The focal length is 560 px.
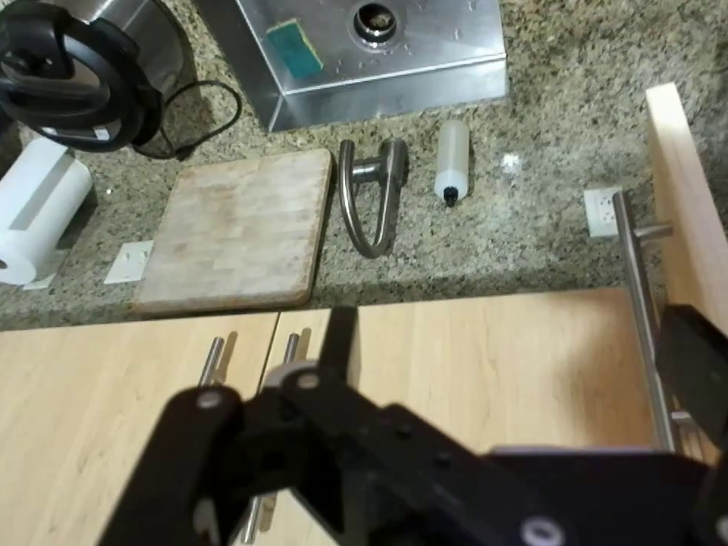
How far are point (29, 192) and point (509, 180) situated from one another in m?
0.988

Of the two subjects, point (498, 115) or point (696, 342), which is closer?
point (696, 342)

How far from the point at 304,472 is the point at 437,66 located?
116.8 cm

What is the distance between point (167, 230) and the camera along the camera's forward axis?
121.1 centimetres

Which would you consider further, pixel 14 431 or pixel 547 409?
pixel 14 431

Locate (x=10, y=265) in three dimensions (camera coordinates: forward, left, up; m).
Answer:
(1.239, 0.741, 0.015)

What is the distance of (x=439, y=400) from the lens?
0.525 metres

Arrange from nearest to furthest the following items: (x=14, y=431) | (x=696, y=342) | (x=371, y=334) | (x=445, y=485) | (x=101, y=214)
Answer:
1. (x=445, y=485)
2. (x=696, y=342)
3. (x=371, y=334)
4. (x=14, y=431)
5. (x=101, y=214)

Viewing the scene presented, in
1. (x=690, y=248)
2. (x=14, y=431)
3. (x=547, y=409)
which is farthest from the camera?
(x=14, y=431)

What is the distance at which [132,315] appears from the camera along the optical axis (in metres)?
1.169

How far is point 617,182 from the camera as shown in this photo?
1.005m

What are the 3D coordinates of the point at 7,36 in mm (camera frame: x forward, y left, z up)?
(809, 487, 326)

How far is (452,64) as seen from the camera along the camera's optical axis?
1.160 meters

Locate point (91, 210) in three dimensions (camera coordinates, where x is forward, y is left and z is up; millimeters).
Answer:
(1407, 657, 152)

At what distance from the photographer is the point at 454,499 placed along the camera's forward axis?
0.075m

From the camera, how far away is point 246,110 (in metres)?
1.148

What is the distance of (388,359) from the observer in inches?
22.41

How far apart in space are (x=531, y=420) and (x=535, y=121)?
2.460 ft

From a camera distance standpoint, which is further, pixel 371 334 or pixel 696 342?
pixel 371 334

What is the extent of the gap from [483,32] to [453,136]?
22.4 centimetres

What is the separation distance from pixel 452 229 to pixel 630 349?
0.600 metres

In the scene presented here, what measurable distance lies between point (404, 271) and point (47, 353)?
57.7cm

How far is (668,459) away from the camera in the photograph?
0.092 metres
